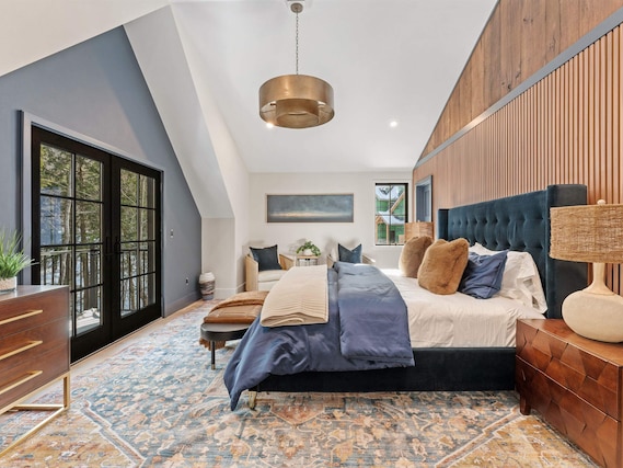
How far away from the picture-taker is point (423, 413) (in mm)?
1862

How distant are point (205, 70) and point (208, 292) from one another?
9.96ft

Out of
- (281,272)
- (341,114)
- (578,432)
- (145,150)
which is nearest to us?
(578,432)

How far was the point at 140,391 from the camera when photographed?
2195mm

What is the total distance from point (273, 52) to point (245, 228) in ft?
10.1

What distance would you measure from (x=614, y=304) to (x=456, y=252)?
3.15 feet

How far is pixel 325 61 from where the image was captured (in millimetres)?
3380

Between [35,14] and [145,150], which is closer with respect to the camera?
[35,14]

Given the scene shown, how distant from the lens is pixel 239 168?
5143 millimetres

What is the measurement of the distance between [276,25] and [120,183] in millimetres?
2218

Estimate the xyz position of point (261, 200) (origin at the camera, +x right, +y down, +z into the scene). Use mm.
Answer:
(-921, -625, 5798)

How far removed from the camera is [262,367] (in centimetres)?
187

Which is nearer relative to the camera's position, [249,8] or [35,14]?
[35,14]

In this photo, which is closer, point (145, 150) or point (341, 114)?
point (145, 150)

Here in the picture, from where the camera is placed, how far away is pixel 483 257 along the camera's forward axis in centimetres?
245

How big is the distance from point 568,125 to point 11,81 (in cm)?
371

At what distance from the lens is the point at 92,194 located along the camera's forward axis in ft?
9.75

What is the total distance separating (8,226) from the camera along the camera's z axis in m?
2.15

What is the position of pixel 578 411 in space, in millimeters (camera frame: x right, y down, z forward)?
(1250, 829, 1408)

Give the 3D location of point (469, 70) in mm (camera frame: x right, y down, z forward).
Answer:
(1727, -1781, 3339)

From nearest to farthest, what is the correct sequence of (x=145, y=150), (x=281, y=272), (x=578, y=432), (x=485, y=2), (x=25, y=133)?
(x=578, y=432) < (x=25, y=133) < (x=485, y=2) < (x=145, y=150) < (x=281, y=272)

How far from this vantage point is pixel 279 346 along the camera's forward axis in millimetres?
1922

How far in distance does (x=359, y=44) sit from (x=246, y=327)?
2945 mm
